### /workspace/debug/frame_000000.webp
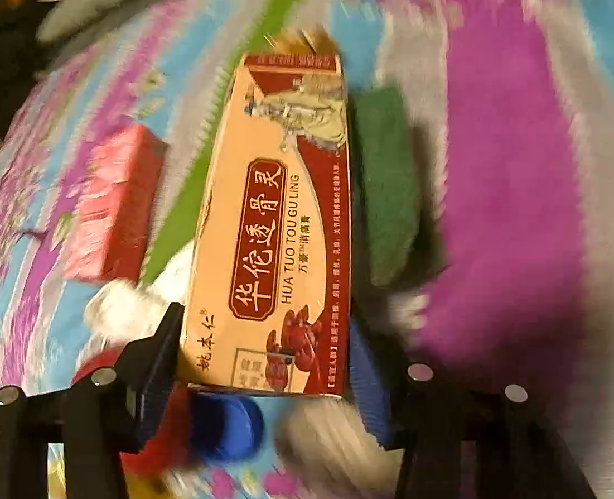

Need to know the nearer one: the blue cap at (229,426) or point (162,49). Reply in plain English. The blue cap at (229,426) is nearer the lens.
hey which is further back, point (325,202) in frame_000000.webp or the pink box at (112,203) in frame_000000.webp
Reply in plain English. I think the pink box at (112,203) in frame_000000.webp.
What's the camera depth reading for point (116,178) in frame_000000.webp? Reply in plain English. I'd estimate 0.243 metres.
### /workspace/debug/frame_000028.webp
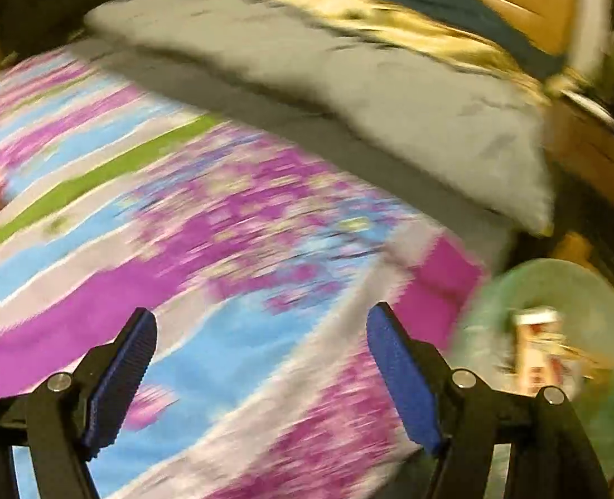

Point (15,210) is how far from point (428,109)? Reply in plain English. ~0.595 metres
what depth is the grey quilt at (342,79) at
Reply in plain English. The depth is 0.489 metres.
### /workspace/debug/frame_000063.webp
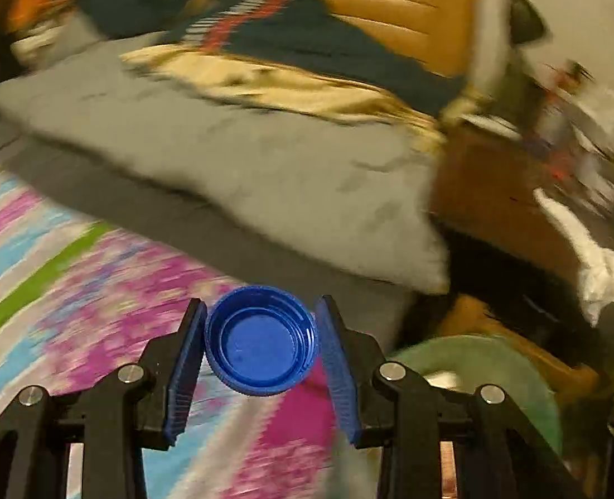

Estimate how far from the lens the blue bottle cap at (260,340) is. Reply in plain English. Its depth is about 0.115 metres.
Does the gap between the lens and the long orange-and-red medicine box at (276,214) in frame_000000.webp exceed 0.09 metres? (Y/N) Y
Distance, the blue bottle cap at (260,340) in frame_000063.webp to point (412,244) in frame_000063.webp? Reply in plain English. About 0.380 metres apart.
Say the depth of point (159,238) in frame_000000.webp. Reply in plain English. Maybe 0.237 metres.
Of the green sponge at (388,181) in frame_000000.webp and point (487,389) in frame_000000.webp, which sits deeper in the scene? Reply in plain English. The farther one is the green sponge at (388,181) in frame_000000.webp.
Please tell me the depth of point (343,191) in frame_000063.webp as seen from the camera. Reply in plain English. Estimated at 0.480 metres.
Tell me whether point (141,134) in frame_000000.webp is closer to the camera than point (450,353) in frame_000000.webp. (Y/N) N
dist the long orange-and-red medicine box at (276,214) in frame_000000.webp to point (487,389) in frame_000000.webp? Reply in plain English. Somewhere around 0.113 metres.
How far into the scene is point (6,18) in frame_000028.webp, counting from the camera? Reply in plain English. 0.794 metres from the camera.
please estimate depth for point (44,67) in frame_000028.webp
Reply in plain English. Roughly 0.703 metres.
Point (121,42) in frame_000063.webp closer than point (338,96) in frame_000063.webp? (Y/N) N
